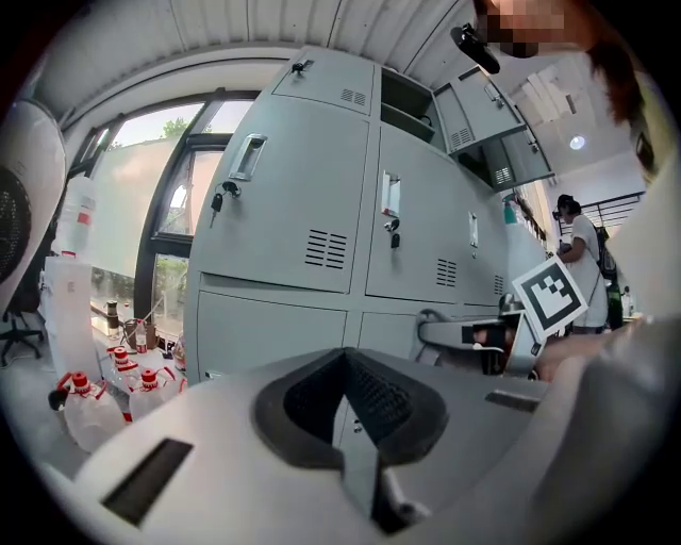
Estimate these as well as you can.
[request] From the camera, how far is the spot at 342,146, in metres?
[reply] 0.289
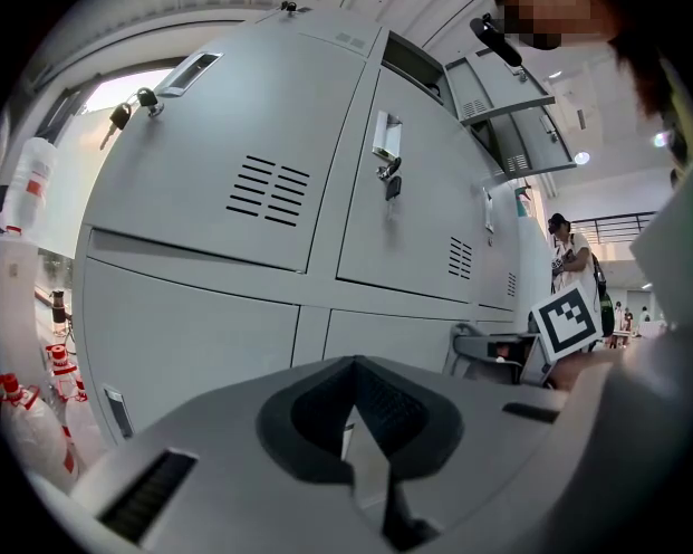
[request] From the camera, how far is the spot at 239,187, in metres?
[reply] 0.129
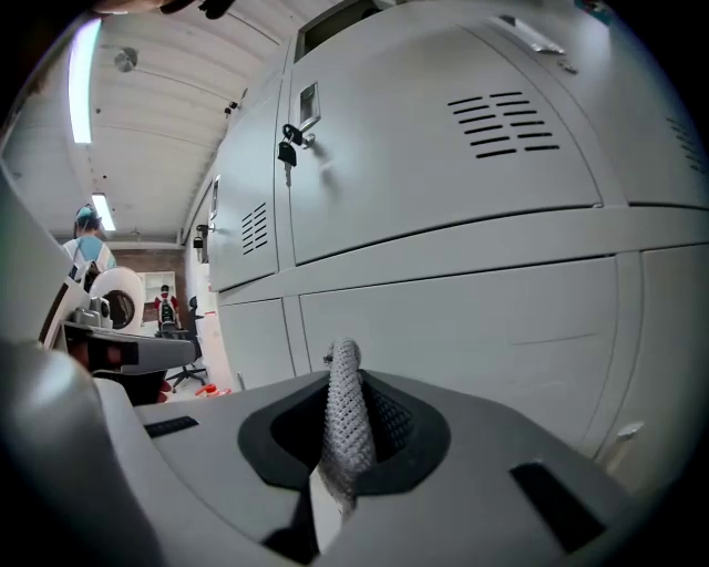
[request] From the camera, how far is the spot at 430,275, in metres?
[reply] 0.102
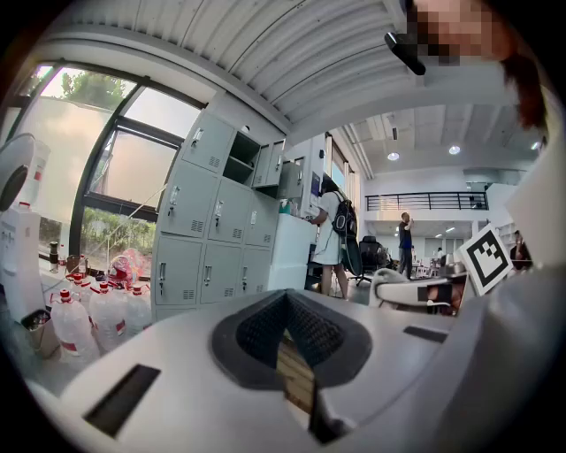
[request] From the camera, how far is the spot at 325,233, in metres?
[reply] 1.548
